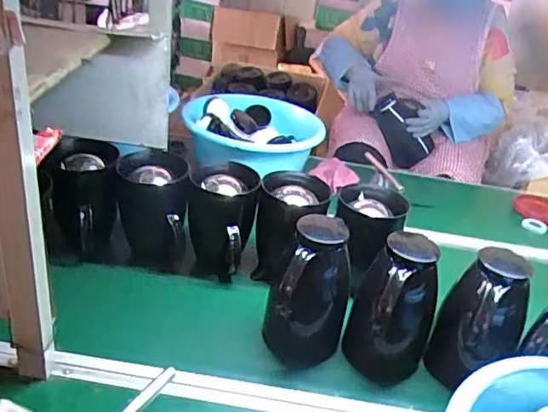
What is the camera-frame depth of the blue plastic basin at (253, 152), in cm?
116.7
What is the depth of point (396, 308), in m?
0.74
